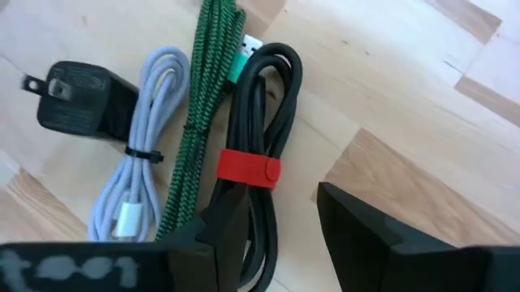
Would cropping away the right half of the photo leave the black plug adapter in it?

yes

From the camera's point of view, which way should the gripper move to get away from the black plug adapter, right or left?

right

